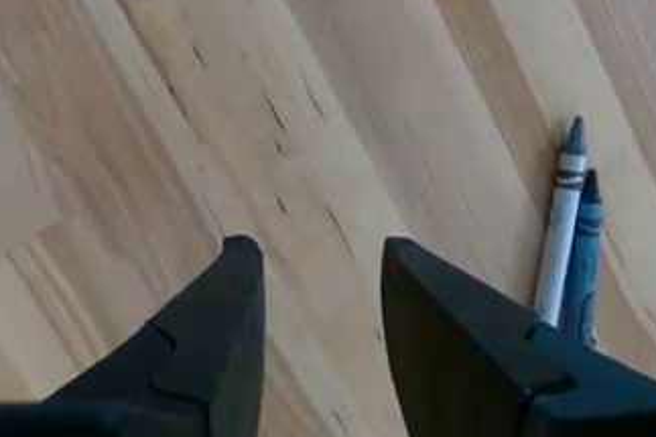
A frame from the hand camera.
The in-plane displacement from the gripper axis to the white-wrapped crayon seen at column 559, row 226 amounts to 8.9 centimetres right and 4.7 centimetres down.
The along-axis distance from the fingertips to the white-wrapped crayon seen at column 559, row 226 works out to 10.7 centimetres.
